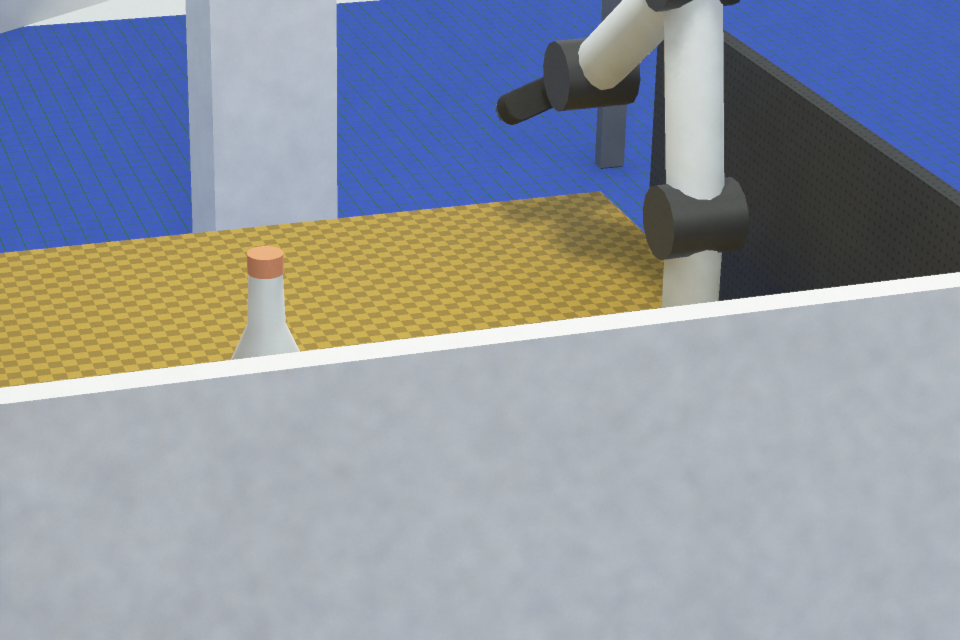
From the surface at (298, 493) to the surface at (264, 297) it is 2 ft.
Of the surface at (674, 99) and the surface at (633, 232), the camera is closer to the surface at (674, 99).
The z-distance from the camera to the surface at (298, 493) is 4 ft.
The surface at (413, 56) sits 20 ft from the camera.
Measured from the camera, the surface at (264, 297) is 6 ft away.
